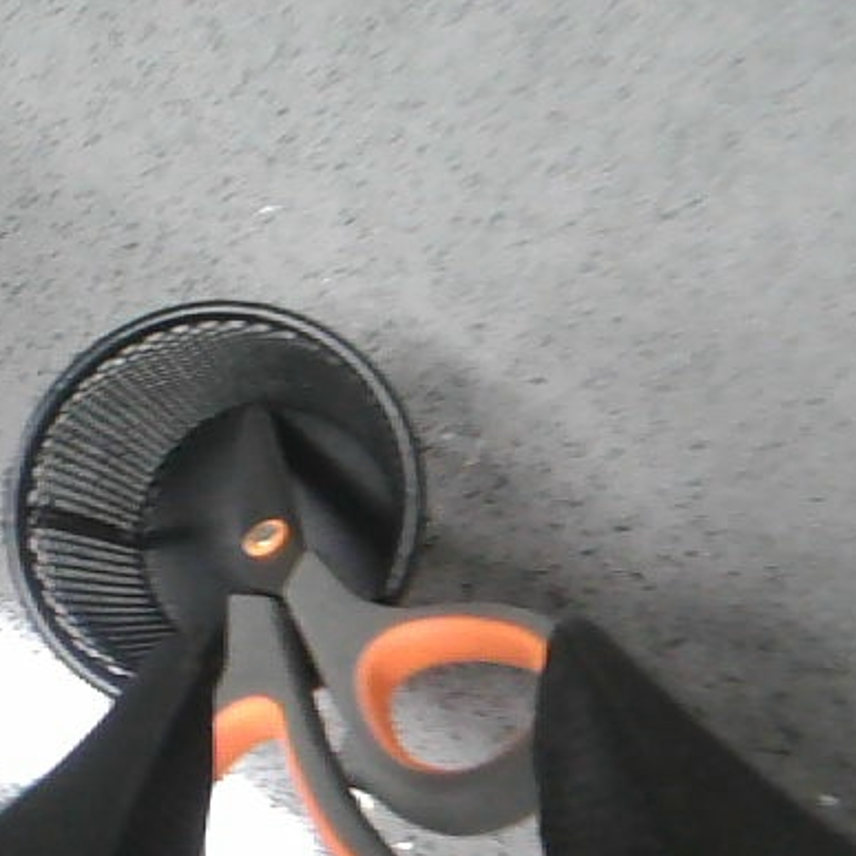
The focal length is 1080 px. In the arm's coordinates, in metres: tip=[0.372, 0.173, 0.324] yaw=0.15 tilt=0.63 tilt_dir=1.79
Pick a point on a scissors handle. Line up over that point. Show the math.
Scissors handle: pixel (366, 646)
Where the gripper would land: (409, 710)
Offset right in the image ≈ -0.007 m
Offset up in the image ≈ 0.011 m
Image right, in the arm's axes = (cos(yaw), sin(yaw)) = (cos(0.15), sin(0.15)) = (0.989, 0.149)
Image up, in the arm's axes = (-sin(yaw), cos(yaw)) = (-0.149, 0.989)
Move = offset right * image right + offset up * image up = -0.007 * (0.989, 0.149) + 0.011 * (-0.149, 0.989) = (-0.009, 0.010) m
New position = tip + move = (0.372, 0.173) + (-0.009, 0.010) = (0.363, 0.183) m
Length of the move = sqrt((-0.009)^2 + 0.010^2) = 0.013 m
Lined up before the move (within 0.02 m)? 0.013 < 0.02, so yes
